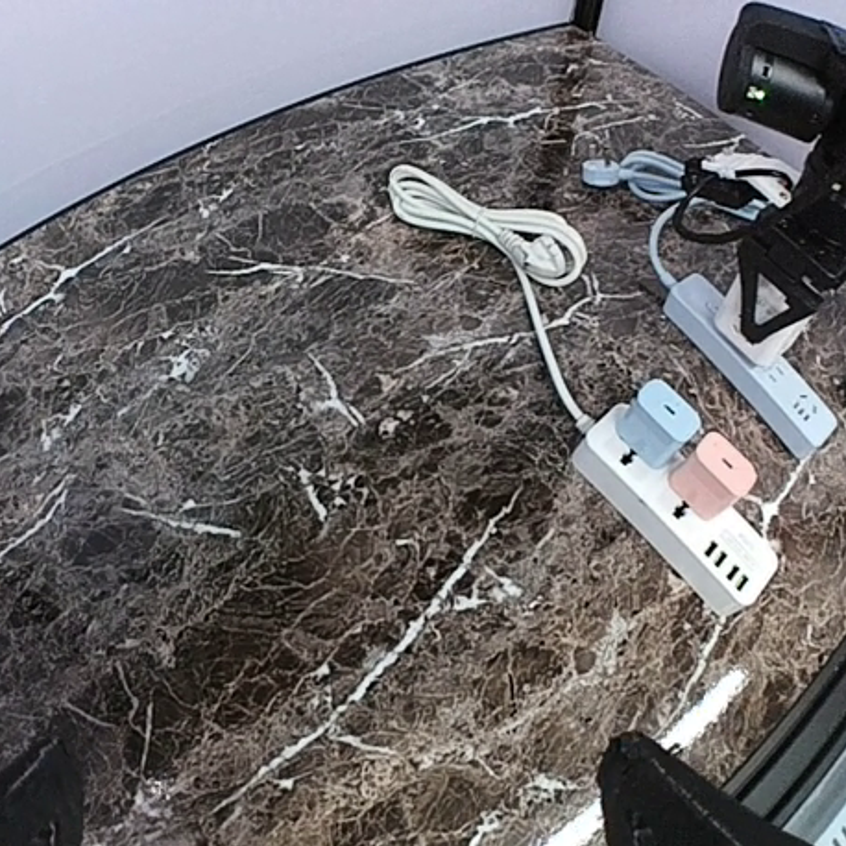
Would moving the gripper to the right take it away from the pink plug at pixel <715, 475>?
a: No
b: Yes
a
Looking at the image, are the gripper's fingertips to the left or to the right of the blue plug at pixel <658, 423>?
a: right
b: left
b
